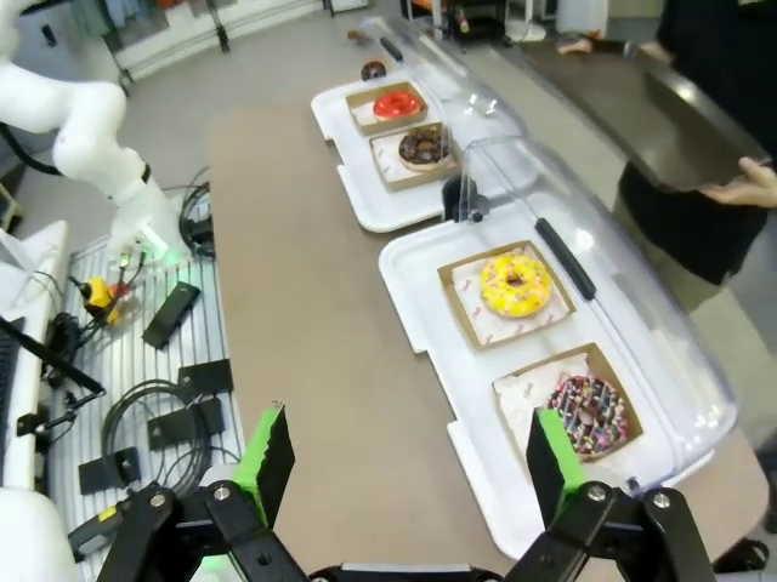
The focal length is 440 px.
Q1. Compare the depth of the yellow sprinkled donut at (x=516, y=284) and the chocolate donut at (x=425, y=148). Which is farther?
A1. the chocolate donut

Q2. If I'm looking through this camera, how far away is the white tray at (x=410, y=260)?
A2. 62.7cm

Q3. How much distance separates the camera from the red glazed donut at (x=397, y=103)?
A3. 81.2cm

